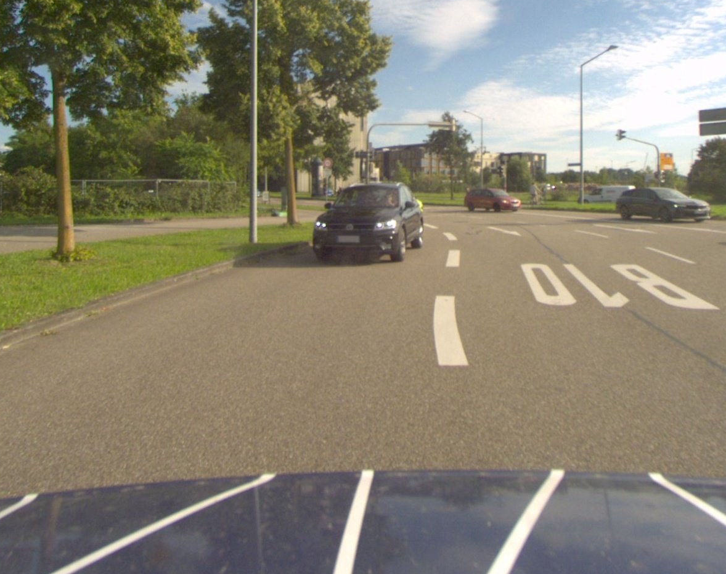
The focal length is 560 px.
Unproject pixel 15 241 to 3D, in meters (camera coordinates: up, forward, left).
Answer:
(1.31, 15.45, 9.51)

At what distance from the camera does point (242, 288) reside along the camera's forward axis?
958 cm

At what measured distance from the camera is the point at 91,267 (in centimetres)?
1045

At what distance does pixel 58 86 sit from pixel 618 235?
16.4 meters

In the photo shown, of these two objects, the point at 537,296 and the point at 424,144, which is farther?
the point at 424,144

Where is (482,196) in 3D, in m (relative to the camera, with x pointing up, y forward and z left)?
(5.86, 35.54, -7.69)

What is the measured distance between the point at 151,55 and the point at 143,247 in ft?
19.5

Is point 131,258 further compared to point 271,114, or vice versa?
point 271,114

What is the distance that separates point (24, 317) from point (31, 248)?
8261mm

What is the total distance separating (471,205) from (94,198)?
22286 mm

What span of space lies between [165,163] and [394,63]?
83.5ft

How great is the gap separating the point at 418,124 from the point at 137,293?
88.3 ft

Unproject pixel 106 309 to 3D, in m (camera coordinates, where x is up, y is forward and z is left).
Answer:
(-0.26, 7.54, 3.37)

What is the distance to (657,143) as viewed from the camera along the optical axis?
46.0m

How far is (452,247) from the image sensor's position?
50.5 feet

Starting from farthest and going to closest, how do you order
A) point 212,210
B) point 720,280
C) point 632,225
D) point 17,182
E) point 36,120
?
1. point 212,210
2. point 17,182
3. point 632,225
4. point 36,120
5. point 720,280

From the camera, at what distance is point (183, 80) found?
10.6m

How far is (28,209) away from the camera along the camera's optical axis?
25492 mm

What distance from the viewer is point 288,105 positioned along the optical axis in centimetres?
1868

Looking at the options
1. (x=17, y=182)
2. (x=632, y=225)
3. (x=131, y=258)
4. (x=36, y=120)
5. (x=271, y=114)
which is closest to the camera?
(x=36, y=120)

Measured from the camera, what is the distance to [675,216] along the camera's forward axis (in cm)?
2314

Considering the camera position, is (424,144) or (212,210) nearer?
(212,210)

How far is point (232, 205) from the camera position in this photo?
33.6 metres
